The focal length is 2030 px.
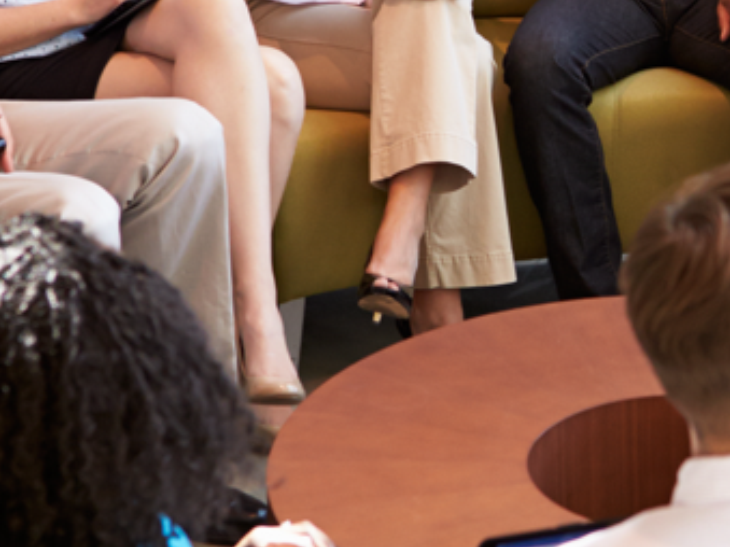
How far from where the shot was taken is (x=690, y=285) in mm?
1406

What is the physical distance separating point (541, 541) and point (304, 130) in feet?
6.16

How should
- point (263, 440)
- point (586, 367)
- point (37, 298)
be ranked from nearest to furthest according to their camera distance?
point (37, 298) → point (586, 367) → point (263, 440)

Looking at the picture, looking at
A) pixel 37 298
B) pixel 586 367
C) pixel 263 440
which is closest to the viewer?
pixel 37 298

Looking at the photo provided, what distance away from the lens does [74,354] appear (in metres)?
1.59

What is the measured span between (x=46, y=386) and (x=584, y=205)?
2.04 m

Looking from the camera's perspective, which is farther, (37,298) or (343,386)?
(343,386)

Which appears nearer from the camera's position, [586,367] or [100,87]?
[586,367]

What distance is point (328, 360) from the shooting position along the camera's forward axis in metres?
3.72

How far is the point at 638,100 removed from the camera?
3545 mm

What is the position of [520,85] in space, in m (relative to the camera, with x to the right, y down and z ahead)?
(0.27, -0.33, 3.51)

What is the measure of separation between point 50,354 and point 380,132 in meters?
1.91

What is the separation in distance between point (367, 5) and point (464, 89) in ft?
0.88

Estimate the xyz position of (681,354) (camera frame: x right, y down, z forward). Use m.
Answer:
(0.22, 0.06, 1.42)

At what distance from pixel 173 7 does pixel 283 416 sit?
0.70m

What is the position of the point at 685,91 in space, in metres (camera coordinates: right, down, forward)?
(0.57, -0.32, 3.57)

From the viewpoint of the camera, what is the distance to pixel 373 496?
8.01ft

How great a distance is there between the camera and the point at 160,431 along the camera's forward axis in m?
1.62

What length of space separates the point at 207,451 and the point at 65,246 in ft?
0.65

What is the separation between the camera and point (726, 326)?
1.40m

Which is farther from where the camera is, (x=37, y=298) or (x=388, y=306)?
(x=388, y=306)

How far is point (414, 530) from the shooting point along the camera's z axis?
2358mm

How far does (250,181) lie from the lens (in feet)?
11.1
